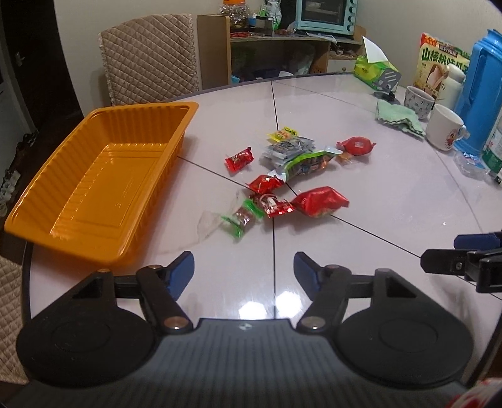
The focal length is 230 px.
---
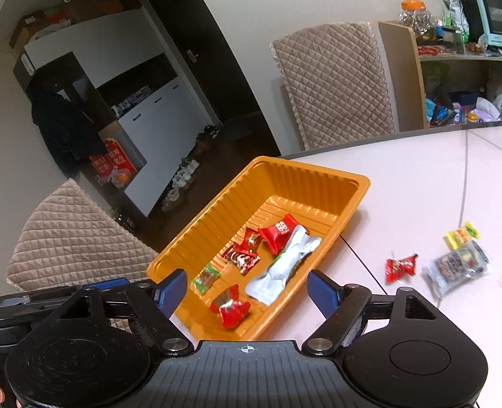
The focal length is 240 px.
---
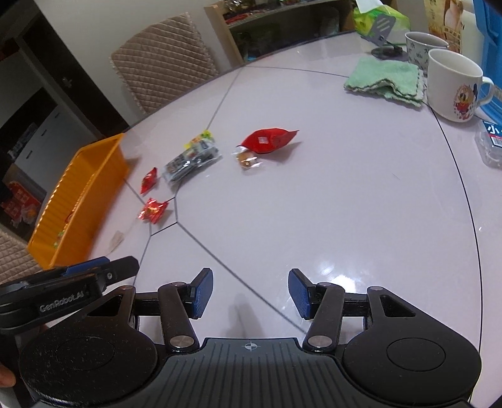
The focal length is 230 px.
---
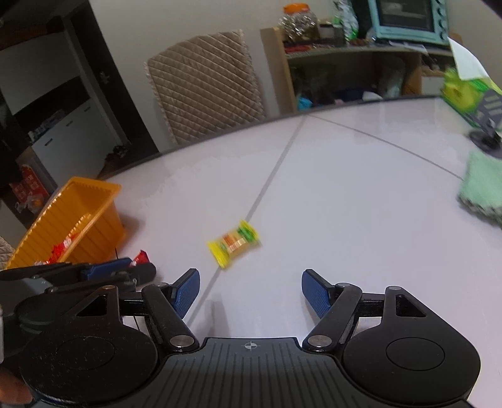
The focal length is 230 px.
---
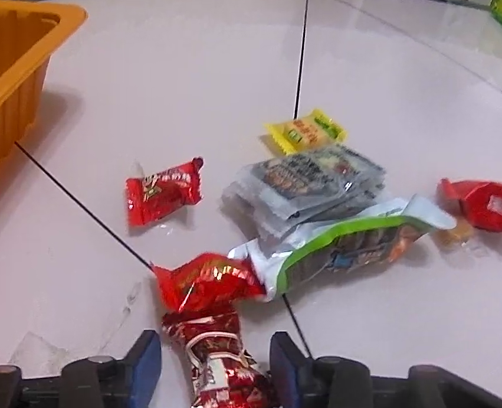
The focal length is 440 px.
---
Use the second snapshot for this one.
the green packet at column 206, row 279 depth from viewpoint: 34.9 centimeters
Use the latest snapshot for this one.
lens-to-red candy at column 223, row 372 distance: 14.1 centimeters
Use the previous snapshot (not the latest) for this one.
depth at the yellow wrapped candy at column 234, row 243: 21.4 centimeters
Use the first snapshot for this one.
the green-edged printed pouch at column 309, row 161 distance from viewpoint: 30.1 centimeters
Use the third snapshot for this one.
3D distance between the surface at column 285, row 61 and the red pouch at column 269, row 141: 31.9 centimeters
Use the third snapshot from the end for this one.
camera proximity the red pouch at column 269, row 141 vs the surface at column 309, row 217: the surface at column 309, row 217
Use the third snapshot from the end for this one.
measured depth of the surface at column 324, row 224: 22.0 centimeters
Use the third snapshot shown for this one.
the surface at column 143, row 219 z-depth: 30.1 centimeters
